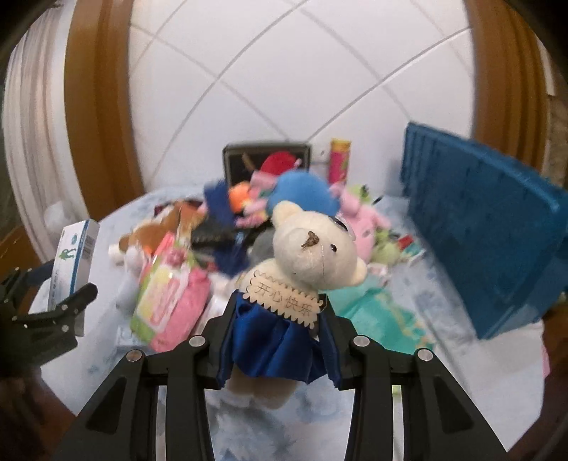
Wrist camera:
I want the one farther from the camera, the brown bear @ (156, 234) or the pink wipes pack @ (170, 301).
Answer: the brown bear
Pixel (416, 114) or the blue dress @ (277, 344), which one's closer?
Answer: the blue dress @ (277, 344)
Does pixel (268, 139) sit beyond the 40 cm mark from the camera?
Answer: yep
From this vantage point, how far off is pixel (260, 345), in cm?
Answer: 9.0 cm
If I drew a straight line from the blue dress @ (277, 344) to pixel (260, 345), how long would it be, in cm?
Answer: 0.8 cm
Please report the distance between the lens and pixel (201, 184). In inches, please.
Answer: 34.7 in
